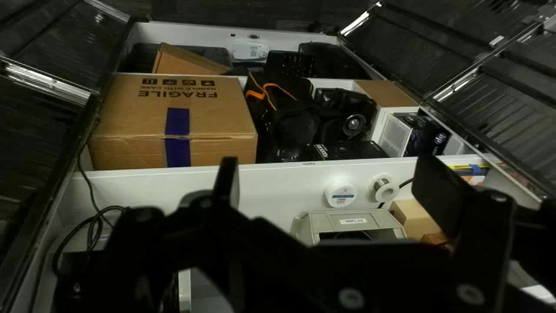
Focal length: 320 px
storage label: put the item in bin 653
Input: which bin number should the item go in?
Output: bin 653
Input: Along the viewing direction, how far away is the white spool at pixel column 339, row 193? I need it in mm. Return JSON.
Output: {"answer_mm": 671}
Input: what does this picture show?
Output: a view past a dark gripper into white bins or drawers holding a cardboard box, black gear, two round white spool-like items and other odds and ends.
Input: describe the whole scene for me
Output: dark gripper parts fill the bottom of the view, over white storage compartments set between dark panels with metal edges. the far compartment holds a brown cardboard box, a jumble of black gear with a bit of orange, and some smaller boxes. the nearer one has two round white spool-like items, a grey-beige plastic item and a black cable off to the left.
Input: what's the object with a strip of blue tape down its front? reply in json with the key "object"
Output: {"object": "cardboard box"}
